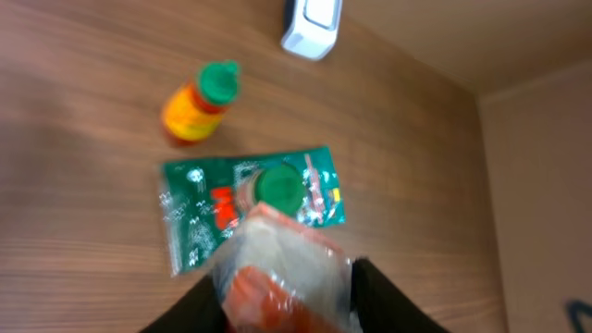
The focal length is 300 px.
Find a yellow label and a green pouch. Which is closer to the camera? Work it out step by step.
Yellow label: pixel (191, 124), depth ≈ 33.0 cm
Green pouch: pixel (202, 180), depth ≈ 39.8 cm
Compare the depths: 33.0 < 39.8
Answer: yellow label
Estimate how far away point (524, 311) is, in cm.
79.3
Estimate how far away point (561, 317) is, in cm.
73.3
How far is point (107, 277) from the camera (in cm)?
33.1
